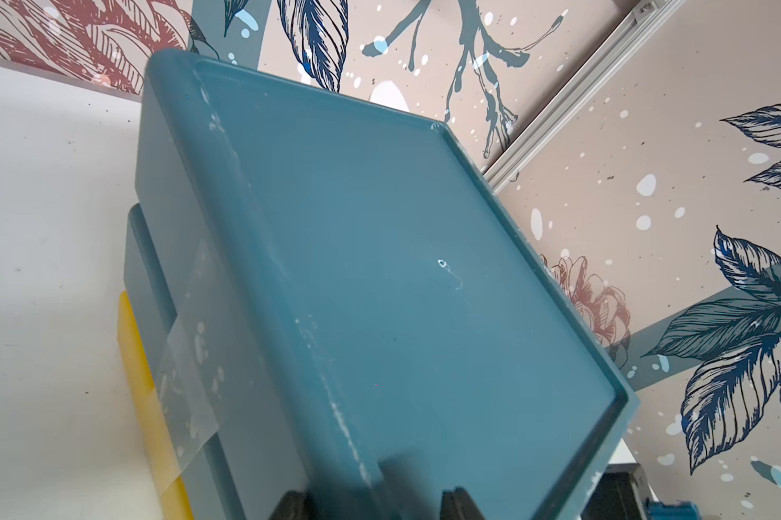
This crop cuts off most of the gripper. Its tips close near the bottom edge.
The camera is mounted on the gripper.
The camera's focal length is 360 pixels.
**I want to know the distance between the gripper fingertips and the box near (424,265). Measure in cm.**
10cm

